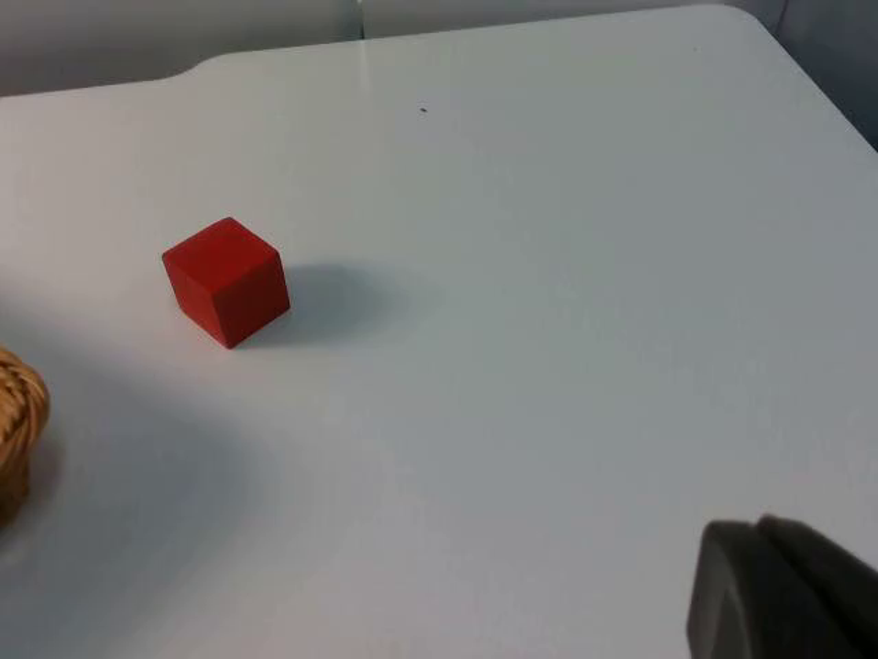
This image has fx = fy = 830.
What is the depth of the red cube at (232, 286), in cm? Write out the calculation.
Actual span ~ 6.7 cm
Edge pixels: (200, 231), (258, 329)
Span in the image = sqrt((258 - 200)**2 + (329 - 231)**2) = 114 px
Depth = focal length * actual span / span in the image = 830 * 6.7 / 114 = 48.8 cm
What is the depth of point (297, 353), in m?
0.507
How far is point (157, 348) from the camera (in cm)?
51.0
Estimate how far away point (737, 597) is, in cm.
9.9
